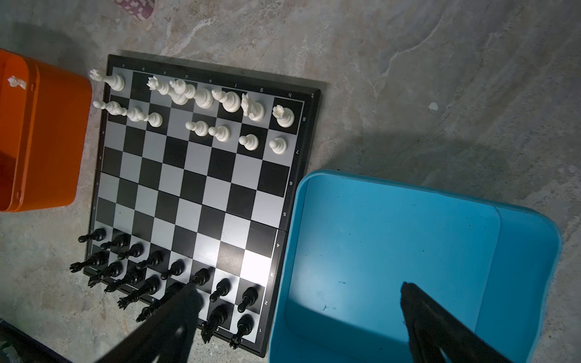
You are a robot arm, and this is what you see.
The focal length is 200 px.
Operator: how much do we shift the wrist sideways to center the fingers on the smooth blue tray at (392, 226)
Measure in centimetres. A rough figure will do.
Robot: Looks like 10 centimetres to the right.
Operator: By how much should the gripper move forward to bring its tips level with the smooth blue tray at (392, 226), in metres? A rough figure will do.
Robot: 0.10 metres ahead.
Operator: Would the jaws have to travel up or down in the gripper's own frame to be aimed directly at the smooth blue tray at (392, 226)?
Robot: You'd move down.
